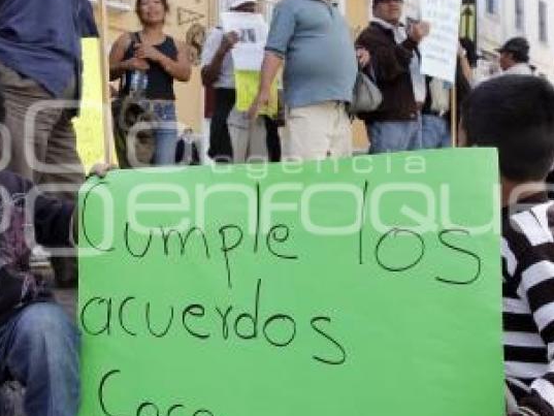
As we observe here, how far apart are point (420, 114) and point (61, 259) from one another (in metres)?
2.94

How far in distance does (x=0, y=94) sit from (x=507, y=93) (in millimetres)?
1111

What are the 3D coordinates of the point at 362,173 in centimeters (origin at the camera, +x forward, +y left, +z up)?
(148, -16, 7)

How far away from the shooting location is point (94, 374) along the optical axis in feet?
5.22

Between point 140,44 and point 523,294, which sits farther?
point 140,44

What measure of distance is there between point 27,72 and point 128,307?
1.07m

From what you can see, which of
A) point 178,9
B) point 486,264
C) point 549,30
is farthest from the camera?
point 549,30

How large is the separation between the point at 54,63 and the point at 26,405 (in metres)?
1.24

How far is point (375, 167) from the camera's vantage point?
147 cm

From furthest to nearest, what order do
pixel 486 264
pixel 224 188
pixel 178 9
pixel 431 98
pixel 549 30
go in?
1. pixel 549 30
2. pixel 178 9
3. pixel 431 98
4. pixel 224 188
5. pixel 486 264

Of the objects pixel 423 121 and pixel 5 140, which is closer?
pixel 5 140

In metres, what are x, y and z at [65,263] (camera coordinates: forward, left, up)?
(2.98, 0.82, -0.22)

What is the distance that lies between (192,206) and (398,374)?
533 mm

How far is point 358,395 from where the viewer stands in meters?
1.39

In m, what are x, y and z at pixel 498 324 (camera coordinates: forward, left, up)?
(1.31, -0.37, -0.19)

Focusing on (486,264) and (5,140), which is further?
(5,140)

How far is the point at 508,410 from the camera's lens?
4.86ft

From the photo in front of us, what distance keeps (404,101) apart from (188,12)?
440 inches

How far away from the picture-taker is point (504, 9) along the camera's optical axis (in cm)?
2572

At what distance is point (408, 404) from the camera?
1359 mm

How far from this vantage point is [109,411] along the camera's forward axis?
1564 millimetres

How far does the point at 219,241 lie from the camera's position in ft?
5.11

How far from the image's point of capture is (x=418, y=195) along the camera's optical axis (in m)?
1.41
